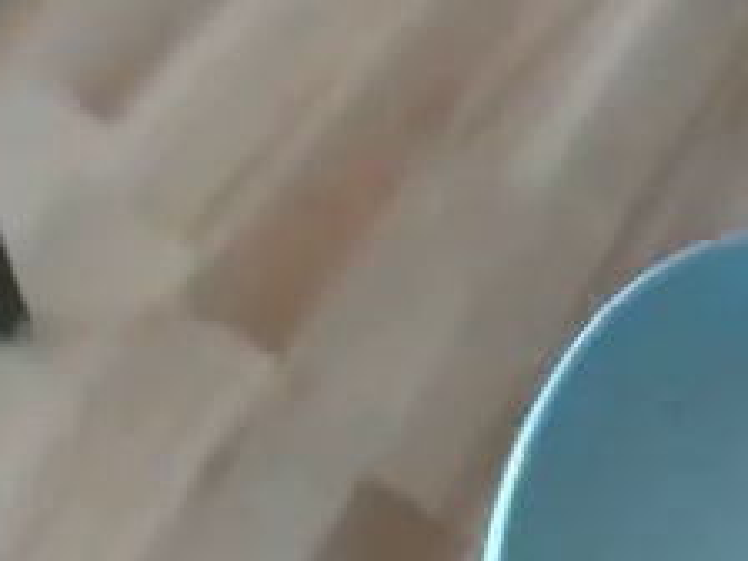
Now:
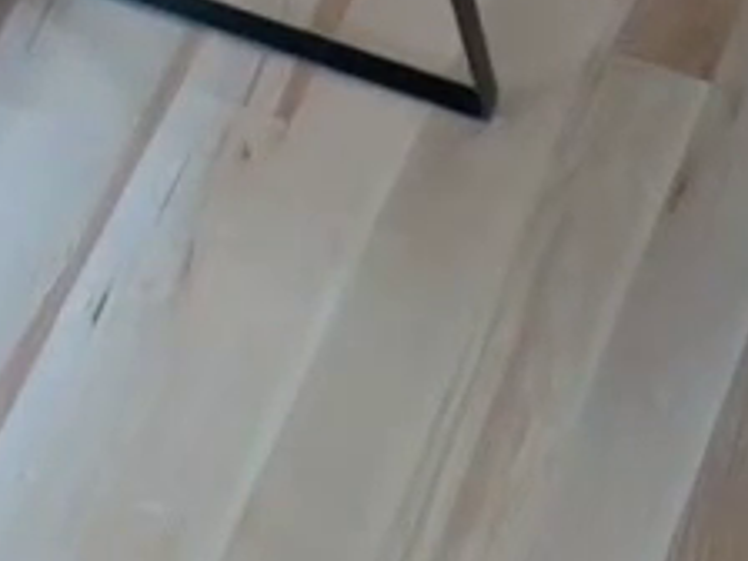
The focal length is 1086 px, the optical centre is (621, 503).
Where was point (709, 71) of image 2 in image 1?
[278, 348]
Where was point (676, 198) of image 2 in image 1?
[210, 474]
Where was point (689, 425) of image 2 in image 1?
out of view
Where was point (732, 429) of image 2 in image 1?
out of view
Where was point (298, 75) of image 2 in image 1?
out of view
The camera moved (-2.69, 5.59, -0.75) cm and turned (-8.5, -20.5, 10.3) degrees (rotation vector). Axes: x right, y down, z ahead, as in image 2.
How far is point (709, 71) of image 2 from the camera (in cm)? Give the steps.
Match in image 1: (278, 348)
Lens distortion: small
Without the rotation = (278, 348) rotated by (8.5, 20.5, -10.3) degrees = (636, 219)
Parallax in y = 219 − 71 = 148 px
Pixels from centre = 219 − 503 = -284 px
Depth = (focal length × move down − pixels from centre × move ahead) ÷ parallax = (1086 × 5.59 − (-284) × (-0.75)) ÷ 148 = (6070.74 − 213) ÷ 148 = 5857.74 ÷ 148 = 39.6 cm
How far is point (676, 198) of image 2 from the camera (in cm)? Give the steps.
Match in image 1: (210, 474)
Lens distortion: small
Without the rotation = (210, 474) rotated by (8.5, 20.5, -10.3) degrees = (600, 354)
Parallax in y = 354 − 198 = 156 px
Pixels from centre = 354 − 503 = -149 px
Depth = (focal length × move down − pixels from centre × move ahead) ÷ parallax = (1086 × 5.59 − (-149) × (-0.75)) ÷ 156 = (6070.74 − 111.75) ÷ 156 = 5958.99 ÷ 156 = 38.2 cm
